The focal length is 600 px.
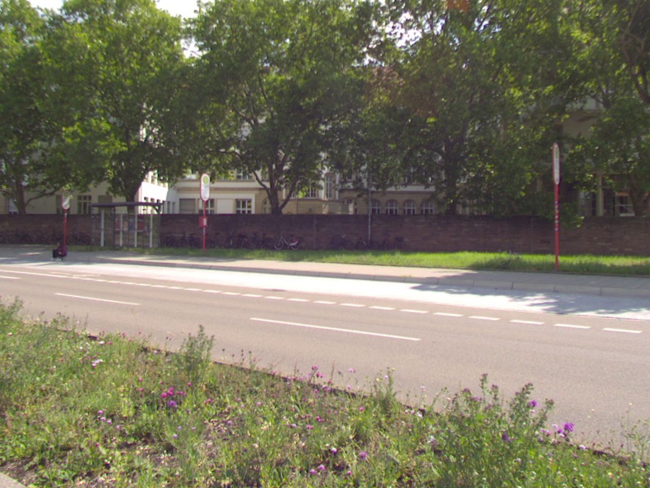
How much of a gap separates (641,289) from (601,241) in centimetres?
2431

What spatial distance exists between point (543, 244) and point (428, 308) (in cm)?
2661

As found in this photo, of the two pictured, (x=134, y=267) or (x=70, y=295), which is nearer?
(x=70, y=295)

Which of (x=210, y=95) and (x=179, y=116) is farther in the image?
(x=210, y=95)

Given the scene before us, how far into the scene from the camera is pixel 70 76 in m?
35.5

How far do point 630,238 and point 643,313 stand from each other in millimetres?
27285

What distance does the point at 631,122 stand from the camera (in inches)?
1205

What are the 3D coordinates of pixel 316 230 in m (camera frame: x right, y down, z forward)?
(-0.58, -0.84, 37.74)

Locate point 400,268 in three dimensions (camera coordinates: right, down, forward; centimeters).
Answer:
(249, 76, 2004)

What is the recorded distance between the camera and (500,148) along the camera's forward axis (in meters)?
33.2

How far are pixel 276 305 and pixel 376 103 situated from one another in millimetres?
23436

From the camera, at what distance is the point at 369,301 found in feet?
43.7

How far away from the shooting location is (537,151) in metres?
34.5

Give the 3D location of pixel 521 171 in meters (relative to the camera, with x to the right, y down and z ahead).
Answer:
(10.67, -3.85, 32.85)

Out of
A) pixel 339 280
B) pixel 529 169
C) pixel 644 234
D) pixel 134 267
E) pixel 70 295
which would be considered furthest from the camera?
pixel 644 234

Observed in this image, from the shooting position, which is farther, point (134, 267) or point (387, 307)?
point (134, 267)

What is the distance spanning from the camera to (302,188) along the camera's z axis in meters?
40.0

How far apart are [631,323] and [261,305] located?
21.5 feet

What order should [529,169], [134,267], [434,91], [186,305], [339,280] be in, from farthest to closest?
[529,169] → [434,91] → [134,267] → [339,280] → [186,305]

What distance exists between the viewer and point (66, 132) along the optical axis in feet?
109

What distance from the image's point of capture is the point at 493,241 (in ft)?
119

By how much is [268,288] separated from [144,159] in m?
26.4

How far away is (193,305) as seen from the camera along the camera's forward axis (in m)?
11.6
